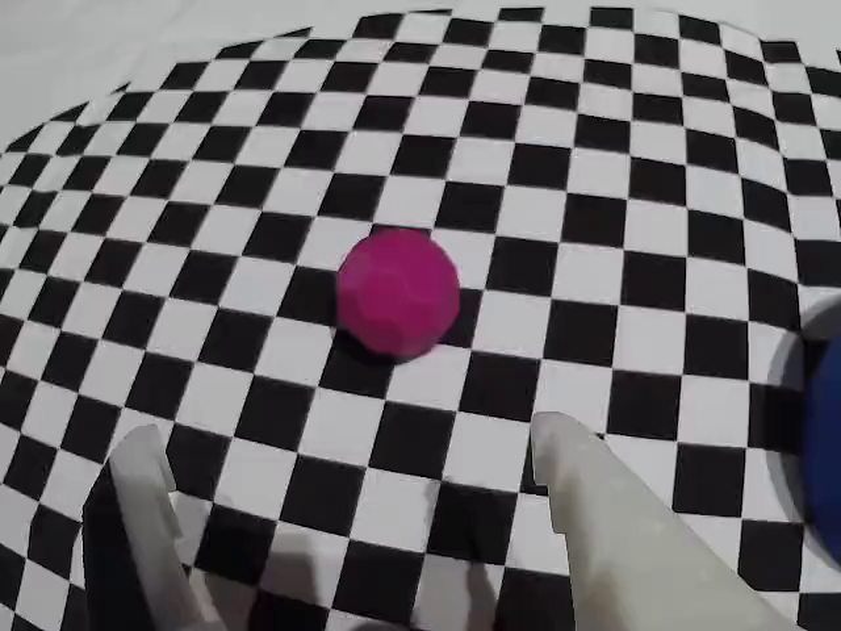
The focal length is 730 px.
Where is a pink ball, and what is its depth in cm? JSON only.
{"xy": [398, 279], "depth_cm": 18.1}
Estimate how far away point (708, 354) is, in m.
0.197
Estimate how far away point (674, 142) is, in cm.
24.2
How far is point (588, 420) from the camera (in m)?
0.189
